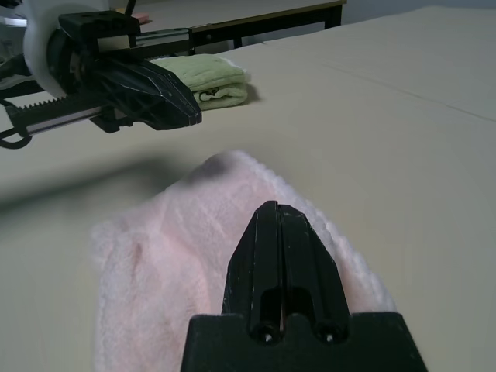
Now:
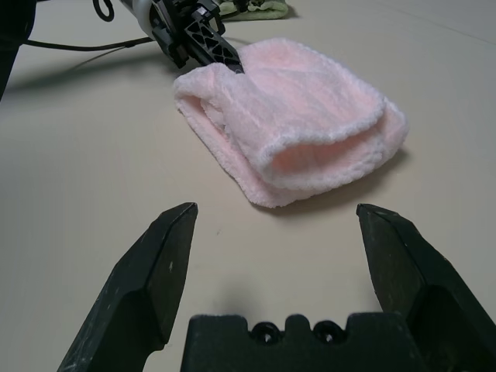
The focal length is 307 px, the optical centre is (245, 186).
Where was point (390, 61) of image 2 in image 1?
[368, 159]
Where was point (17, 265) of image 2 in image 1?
out of view
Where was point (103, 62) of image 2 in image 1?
[17, 191]
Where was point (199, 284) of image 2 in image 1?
out of view
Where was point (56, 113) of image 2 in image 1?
out of view
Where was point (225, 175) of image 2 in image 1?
out of view
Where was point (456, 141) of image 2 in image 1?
[479, 311]
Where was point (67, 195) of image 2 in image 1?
out of view
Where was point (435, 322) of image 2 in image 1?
on the gripper
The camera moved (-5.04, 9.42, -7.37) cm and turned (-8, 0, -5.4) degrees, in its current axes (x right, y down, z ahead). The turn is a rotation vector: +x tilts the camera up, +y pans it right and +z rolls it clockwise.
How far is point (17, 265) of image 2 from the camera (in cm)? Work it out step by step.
Same point in image 1: out of view, so can't triangulate
Depth ≈ 17.0 cm
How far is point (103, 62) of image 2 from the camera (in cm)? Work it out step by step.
Same point in image 1: (17, 191)
Lens distortion: small
Without the rotation = (17, 191) rotated by (8, 0, 5.4) degrees = (17, 126)
Disparity in x = 17 - 103 = -86 px
Pixels from centre = 17 - 245 = -228 px
Depth = (focal length × move right - pixels from centre × move ahead) / disparity = (307 × (-5.04) - (-228) × (-7.37)) / (-86) = (-1547.28 - 1680.36) / (-86) = -3227.64 / (-86) = 37.5 cm
